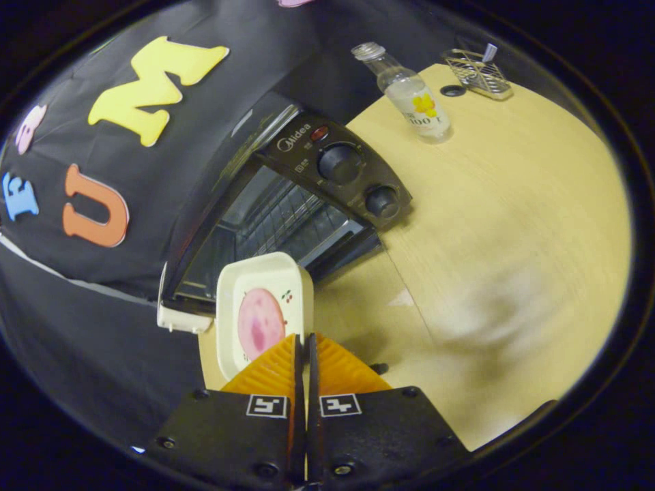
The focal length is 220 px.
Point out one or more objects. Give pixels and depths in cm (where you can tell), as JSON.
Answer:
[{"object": "oven", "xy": [301, 204]}, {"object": "pink food", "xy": [256, 324], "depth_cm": 18.0}]

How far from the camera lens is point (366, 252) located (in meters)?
0.27

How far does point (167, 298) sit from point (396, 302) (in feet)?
1.08

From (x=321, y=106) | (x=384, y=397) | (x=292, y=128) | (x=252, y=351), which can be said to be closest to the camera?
(x=384, y=397)

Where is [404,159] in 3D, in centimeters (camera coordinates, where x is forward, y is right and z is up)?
(30.4, 12.4, 15.3)

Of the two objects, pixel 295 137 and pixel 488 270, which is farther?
pixel 488 270

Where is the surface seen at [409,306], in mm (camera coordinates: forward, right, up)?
(229, 95, -78)

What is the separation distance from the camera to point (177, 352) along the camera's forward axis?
2.439 feet

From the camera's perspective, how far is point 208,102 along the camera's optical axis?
1.071ft

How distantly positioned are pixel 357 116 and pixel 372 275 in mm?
417

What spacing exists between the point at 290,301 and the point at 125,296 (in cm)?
104.8

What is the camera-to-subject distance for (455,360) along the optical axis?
0.548 ft

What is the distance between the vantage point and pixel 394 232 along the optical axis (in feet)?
0.92

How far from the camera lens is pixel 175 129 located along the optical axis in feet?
1.11

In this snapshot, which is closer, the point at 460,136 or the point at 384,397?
the point at 384,397

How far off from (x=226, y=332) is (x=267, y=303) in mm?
84

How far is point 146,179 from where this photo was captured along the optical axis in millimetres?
395

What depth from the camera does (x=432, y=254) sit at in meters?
0.23
